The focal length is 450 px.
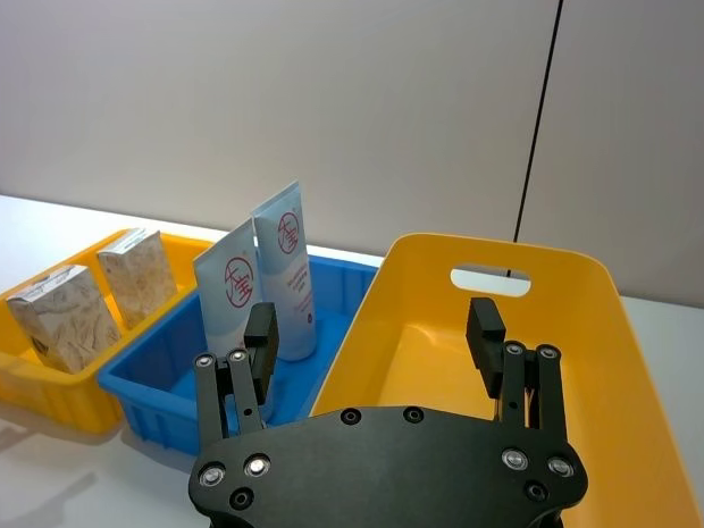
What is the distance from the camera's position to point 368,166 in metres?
0.585

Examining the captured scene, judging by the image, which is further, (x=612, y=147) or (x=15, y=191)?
(x=15, y=191)

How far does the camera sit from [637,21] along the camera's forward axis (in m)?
0.420

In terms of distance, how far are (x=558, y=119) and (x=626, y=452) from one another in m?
0.352

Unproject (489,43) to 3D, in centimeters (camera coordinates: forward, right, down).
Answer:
(46.7, 14.6, -23.3)

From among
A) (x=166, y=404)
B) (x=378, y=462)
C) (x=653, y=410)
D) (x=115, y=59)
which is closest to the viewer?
(x=378, y=462)

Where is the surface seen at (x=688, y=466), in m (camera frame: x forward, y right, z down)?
(0.362, 0.277, 0.167)

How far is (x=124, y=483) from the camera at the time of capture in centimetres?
35.0

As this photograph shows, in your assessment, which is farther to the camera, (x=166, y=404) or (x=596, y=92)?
(x=596, y=92)

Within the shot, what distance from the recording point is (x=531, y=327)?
0.422m

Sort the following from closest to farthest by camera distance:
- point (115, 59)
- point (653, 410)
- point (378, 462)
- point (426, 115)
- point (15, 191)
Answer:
point (378, 462)
point (653, 410)
point (426, 115)
point (115, 59)
point (15, 191)

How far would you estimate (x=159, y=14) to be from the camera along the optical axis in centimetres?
56.3

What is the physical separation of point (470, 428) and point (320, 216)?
550mm

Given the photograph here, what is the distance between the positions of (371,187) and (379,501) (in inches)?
20.64

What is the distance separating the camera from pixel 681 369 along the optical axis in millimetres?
454

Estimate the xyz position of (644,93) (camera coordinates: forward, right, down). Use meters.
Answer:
(0.444, 0.295, -0.172)

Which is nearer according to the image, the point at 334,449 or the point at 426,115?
the point at 334,449

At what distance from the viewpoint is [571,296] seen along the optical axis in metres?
0.389

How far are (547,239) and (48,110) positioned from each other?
769mm

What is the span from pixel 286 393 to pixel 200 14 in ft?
1.531

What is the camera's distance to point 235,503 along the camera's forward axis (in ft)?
0.342

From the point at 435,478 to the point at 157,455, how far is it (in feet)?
1.113

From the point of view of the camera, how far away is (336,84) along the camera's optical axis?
54.1 cm
